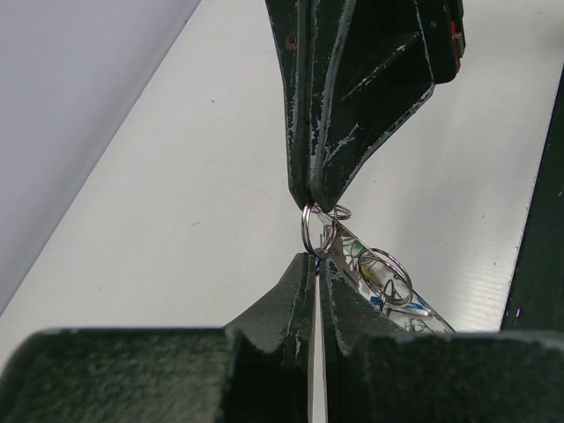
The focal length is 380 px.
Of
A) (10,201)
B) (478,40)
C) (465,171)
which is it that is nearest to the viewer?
(465,171)

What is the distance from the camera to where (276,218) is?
1.653 ft

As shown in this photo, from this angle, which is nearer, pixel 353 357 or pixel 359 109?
pixel 353 357

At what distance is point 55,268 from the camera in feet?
2.136

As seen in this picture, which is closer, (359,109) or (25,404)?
(25,404)

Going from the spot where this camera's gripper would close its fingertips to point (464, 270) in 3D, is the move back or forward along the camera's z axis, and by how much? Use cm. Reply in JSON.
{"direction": "forward", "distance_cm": 22.4}

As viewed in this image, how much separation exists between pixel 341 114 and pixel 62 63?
67.3 centimetres

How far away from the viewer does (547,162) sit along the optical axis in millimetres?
381

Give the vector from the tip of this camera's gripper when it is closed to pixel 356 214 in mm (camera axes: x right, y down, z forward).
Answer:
(76, -16, 306)

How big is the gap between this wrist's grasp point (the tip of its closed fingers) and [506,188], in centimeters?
33.4

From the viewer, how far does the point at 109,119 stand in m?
0.734

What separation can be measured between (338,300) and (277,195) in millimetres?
429

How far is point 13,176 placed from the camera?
63.8 cm

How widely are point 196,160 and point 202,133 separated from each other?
0.053 m

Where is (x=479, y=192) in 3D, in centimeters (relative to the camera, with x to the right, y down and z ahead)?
(21.7, -2.1, 39.9)

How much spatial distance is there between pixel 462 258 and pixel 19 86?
67.0 centimetres

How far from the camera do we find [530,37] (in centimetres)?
45.3

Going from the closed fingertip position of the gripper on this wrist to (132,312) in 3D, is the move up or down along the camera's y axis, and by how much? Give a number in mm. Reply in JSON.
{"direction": "down", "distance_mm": 118}

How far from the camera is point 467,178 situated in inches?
16.24

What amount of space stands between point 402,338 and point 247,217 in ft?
1.630

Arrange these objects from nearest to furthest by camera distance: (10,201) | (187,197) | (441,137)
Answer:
(441,137), (187,197), (10,201)

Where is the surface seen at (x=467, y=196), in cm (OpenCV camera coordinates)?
(20.5, -1.6, 40.3)

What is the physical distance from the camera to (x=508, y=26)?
47.4 centimetres

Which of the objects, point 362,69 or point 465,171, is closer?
point 362,69

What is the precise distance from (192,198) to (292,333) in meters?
0.530

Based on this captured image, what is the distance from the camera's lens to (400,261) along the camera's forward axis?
407mm

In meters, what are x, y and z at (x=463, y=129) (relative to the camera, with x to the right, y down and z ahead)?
(0.219, -0.099, 0.440)
